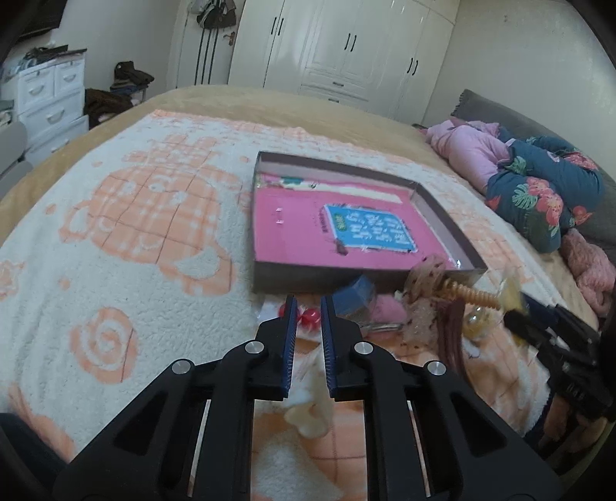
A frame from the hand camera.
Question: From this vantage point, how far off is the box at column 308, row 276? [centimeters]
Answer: It's about 19.0 cm away.

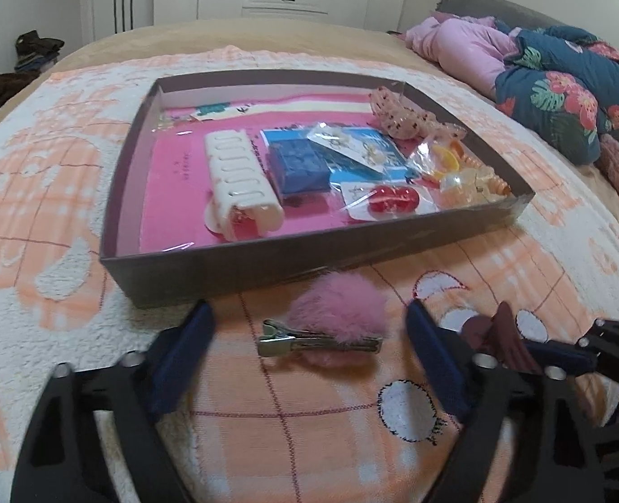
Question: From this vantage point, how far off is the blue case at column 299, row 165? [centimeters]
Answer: It's about 15.9 cm away.

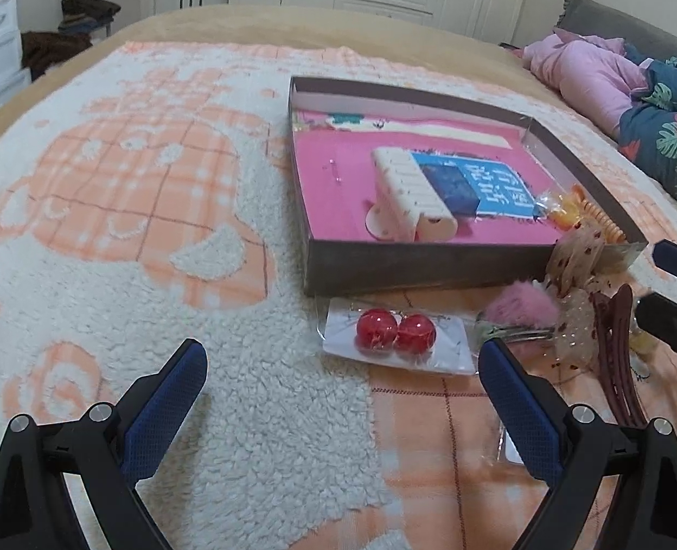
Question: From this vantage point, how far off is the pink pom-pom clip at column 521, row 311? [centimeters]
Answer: It's about 14.0 cm away.

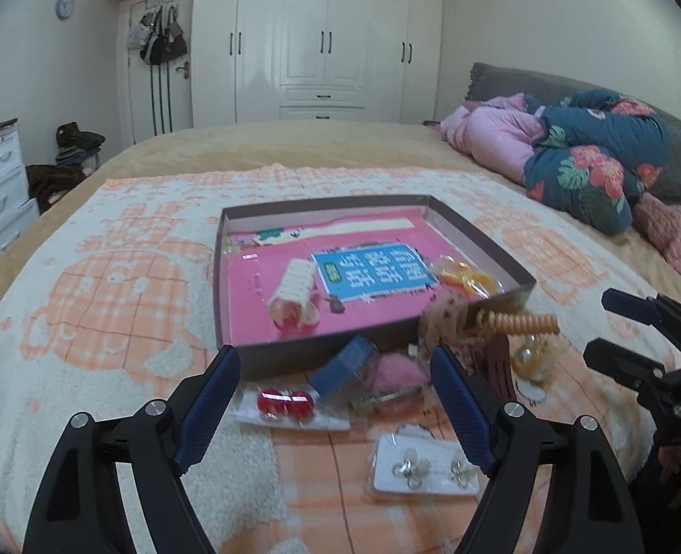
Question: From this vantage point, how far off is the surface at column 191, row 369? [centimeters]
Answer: It's about 19.0 cm away.

